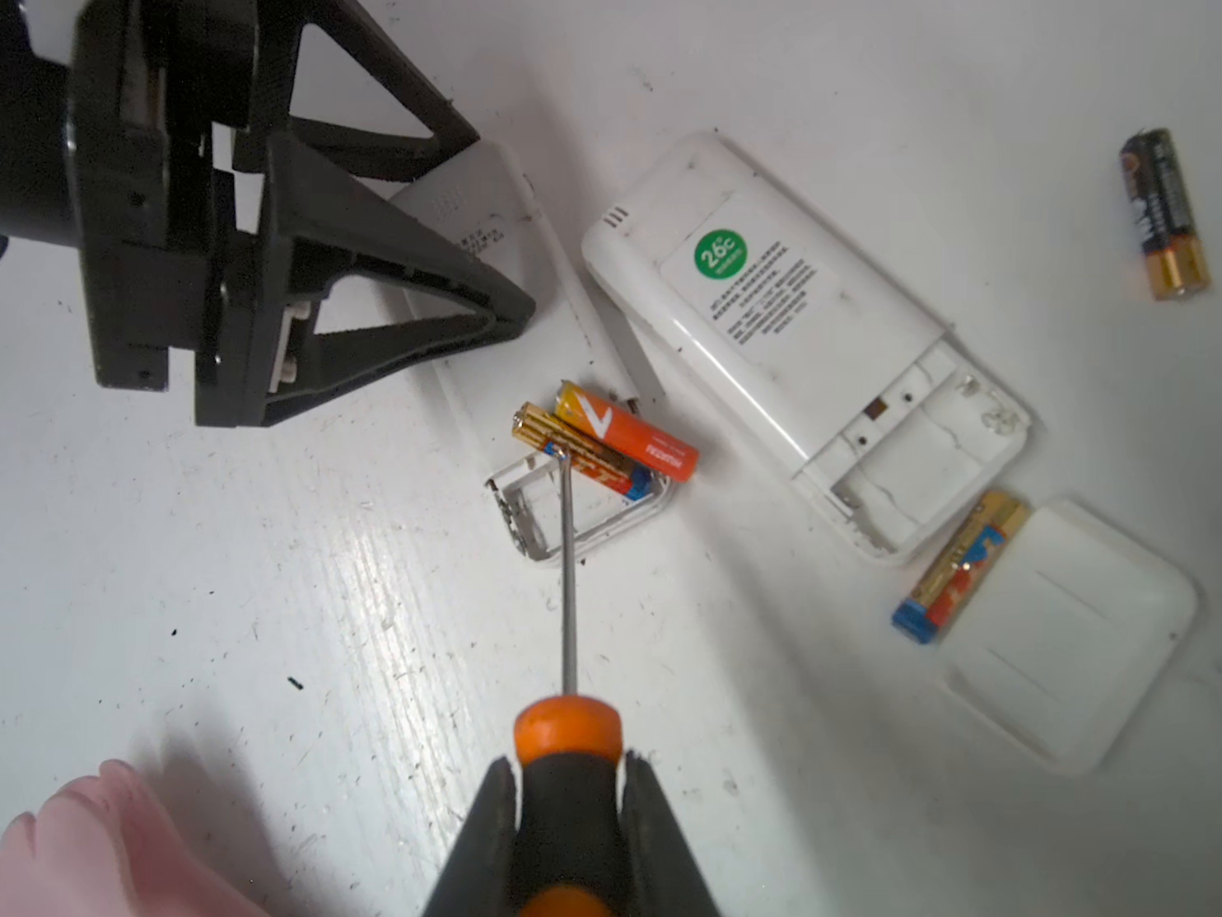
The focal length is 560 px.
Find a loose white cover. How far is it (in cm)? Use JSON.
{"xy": [1067, 633], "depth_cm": 14.0}
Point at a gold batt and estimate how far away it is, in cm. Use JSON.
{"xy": [599, 462], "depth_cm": 15.6}
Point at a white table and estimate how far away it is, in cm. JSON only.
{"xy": [211, 625], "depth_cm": 19.5}
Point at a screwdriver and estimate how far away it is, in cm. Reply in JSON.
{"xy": [567, 718], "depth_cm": 8.5}
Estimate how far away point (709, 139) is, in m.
0.171
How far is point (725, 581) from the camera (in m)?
0.162
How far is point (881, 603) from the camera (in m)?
0.153
